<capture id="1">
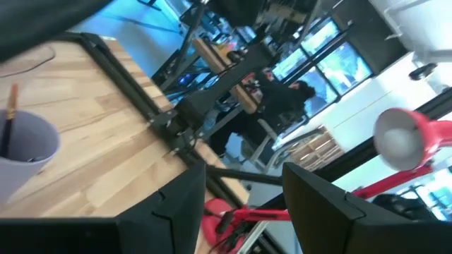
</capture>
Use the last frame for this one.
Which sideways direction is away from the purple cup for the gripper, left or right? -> Right
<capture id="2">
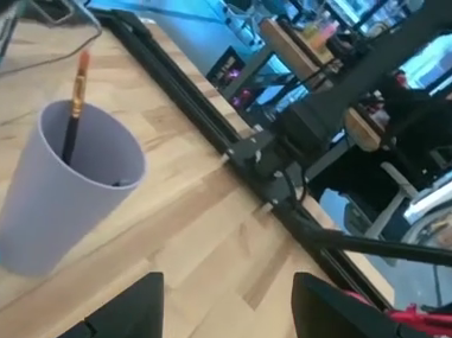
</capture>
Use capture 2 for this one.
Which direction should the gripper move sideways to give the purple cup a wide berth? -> Right
